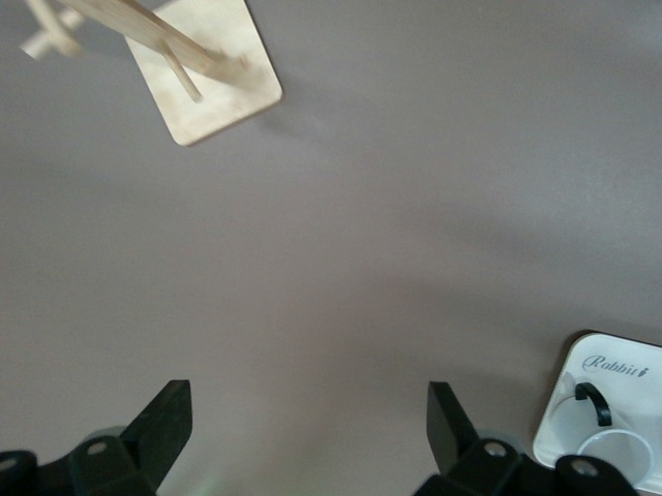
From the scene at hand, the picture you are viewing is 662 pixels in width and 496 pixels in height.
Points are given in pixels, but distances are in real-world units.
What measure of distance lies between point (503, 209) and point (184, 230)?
442 millimetres

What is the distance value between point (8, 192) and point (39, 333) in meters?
0.22

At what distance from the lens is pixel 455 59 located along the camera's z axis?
49.7cm

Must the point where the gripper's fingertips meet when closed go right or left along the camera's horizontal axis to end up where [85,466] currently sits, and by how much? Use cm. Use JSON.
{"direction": "left", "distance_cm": 5.1}

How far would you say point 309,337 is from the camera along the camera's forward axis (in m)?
0.59

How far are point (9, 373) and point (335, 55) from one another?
70.9cm

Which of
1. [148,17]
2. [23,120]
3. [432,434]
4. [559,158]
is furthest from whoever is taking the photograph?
[23,120]

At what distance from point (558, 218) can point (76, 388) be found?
0.77 metres

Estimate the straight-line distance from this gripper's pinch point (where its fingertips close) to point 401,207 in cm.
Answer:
41.0

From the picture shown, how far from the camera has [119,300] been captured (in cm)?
60.5

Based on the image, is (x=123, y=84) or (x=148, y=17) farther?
(x=123, y=84)

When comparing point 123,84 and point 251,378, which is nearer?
point 123,84

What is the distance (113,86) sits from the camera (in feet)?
1.77

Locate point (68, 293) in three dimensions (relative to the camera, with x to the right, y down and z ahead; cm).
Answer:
(-40.7, 6.4, 60.9)

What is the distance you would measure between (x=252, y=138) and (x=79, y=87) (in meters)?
0.25

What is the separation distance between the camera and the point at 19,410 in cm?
66.3

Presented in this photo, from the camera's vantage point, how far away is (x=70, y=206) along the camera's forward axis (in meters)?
0.58

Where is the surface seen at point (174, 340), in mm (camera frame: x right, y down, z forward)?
(-245, 135, 612)

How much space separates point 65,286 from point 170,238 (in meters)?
0.19

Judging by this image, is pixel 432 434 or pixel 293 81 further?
pixel 293 81

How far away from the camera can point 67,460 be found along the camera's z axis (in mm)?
101

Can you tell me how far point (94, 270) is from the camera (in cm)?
59.7

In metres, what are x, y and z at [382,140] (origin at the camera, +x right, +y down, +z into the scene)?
(0.063, -0.148, 0.525)

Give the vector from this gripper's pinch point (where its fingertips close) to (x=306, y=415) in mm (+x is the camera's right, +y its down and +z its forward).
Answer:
(-33, 192, 457)

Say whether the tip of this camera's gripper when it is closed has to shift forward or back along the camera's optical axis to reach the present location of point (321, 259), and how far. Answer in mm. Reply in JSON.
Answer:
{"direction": "forward", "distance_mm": 402}

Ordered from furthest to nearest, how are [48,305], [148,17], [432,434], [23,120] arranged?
1. [48,305]
2. [23,120]
3. [148,17]
4. [432,434]

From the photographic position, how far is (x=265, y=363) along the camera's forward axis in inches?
23.92
